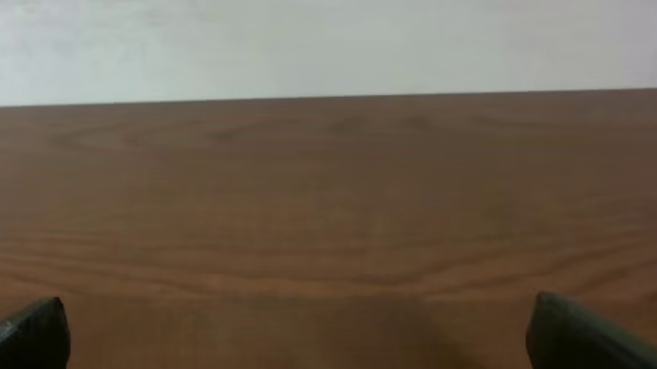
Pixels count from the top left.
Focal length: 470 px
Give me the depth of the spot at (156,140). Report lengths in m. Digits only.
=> 0.518
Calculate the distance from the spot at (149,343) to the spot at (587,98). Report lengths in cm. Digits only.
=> 55.4
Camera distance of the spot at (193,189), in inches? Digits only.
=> 17.0
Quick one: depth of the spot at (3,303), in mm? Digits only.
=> 318
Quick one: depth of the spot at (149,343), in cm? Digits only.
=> 29.2
